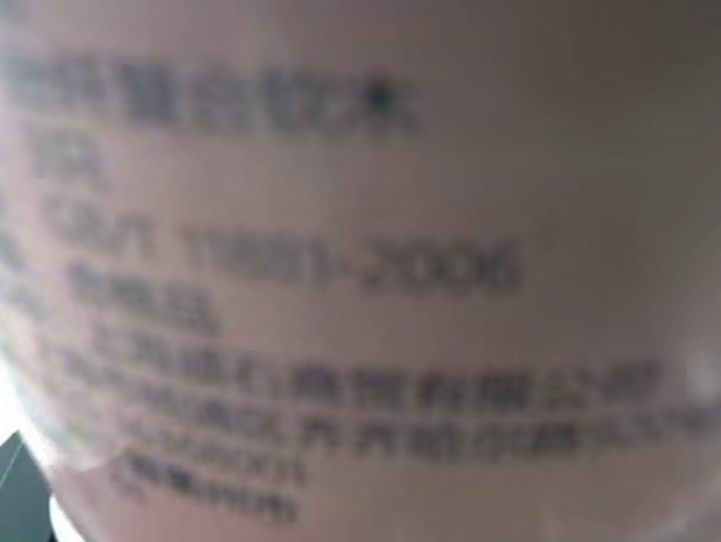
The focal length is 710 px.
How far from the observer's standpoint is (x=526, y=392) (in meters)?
0.054

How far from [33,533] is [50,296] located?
0.022 metres

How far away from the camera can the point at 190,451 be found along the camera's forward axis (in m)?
0.061

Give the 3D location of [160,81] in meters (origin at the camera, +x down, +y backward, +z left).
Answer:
(-0.013, -0.047, 0.014)

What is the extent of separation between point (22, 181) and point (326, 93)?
0.090 feet

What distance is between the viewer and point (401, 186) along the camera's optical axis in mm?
47

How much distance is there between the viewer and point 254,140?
0.155ft

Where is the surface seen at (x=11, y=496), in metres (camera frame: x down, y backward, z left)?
(0.022, -0.066, 0.034)

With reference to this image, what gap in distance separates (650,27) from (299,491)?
0.043 metres

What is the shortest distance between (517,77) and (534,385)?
2.4 centimetres

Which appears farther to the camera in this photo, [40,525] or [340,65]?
[40,525]

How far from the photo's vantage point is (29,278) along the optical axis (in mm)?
61

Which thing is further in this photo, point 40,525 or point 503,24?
point 40,525

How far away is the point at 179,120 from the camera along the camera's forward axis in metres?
0.048

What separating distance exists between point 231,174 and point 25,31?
0.018 m

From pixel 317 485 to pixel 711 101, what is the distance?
41 mm

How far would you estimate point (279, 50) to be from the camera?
0.144ft

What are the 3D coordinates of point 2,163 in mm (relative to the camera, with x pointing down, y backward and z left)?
(-9, -56, 29)

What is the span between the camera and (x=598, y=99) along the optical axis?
1.75 inches

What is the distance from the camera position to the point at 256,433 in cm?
5.8
